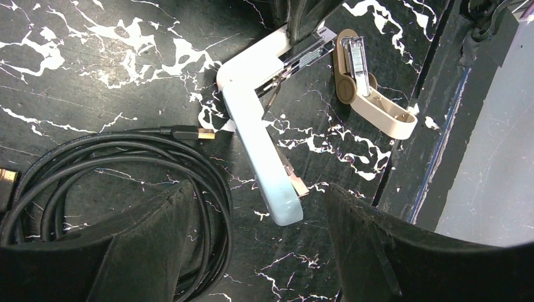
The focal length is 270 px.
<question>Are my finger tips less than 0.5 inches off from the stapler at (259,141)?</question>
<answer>No.</answer>
